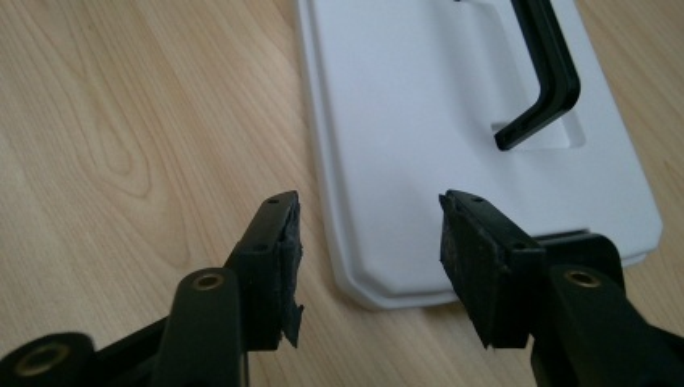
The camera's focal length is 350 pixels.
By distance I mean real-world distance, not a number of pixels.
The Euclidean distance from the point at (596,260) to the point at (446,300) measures 3 inches.
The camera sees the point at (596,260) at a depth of 6 inches.
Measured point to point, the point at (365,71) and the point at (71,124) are 5 inches apart.
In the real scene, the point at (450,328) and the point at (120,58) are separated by 8 inches, point to point.
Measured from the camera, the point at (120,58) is 7 inches away.
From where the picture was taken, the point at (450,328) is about 7 inches away.
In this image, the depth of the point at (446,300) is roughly 6 inches.
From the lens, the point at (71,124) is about 6 inches away.
